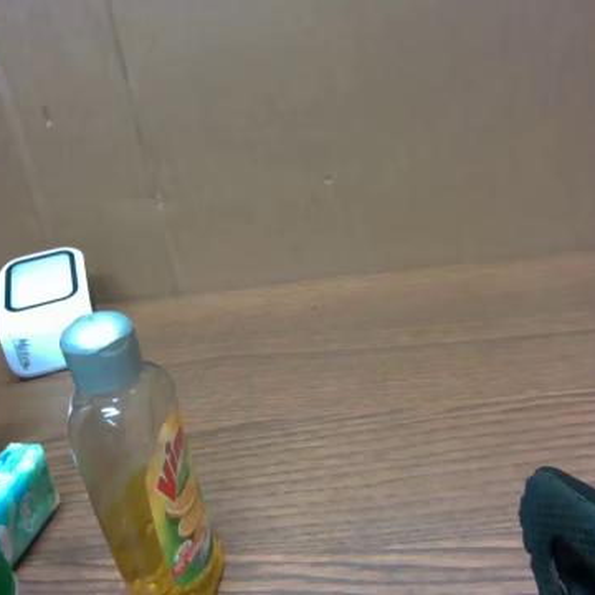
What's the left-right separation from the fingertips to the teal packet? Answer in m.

Left 0.150 metres

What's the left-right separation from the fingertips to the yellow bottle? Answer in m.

Left 0.060 metres

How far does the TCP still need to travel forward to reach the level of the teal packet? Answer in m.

Around 0.167 metres

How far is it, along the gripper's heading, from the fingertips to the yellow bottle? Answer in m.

Around 0.113 metres

